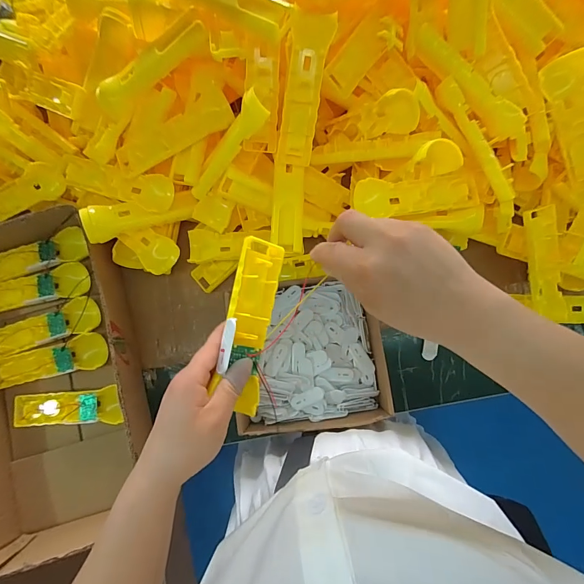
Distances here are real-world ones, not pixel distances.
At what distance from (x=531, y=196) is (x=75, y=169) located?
25.86 inches

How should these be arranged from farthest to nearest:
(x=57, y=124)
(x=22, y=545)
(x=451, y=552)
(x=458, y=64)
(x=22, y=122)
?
(x=57, y=124) > (x=22, y=122) > (x=22, y=545) > (x=458, y=64) > (x=451, y=552)

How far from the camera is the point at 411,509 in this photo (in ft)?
0.838

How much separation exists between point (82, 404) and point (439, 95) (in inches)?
24.40

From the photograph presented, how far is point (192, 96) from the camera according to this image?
1.558 feet

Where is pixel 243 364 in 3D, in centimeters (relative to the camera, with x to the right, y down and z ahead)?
(-4.2, 6.4, 30.7)

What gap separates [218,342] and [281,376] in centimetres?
20.1

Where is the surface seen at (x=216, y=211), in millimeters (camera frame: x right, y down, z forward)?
(-108, -114, 495)

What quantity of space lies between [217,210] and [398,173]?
0.820 ft

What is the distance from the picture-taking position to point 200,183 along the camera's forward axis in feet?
1.549

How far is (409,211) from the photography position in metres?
0.424

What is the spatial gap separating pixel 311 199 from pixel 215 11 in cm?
24.3

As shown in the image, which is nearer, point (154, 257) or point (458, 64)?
point (458, 64)

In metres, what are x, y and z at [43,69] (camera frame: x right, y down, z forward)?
(-0.386, -0.346, 0.541)

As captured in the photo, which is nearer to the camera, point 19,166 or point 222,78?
point 222,78

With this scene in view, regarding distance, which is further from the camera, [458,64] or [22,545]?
[22,545]

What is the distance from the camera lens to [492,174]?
420 millimetres

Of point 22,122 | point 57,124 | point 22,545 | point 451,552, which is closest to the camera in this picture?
point 451,552

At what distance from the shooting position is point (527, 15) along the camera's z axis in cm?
41.0

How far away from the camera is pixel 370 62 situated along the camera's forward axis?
1.455 ft

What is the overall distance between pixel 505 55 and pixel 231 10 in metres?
0.323

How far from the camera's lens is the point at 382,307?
0.233m

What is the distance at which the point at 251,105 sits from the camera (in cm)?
39.0
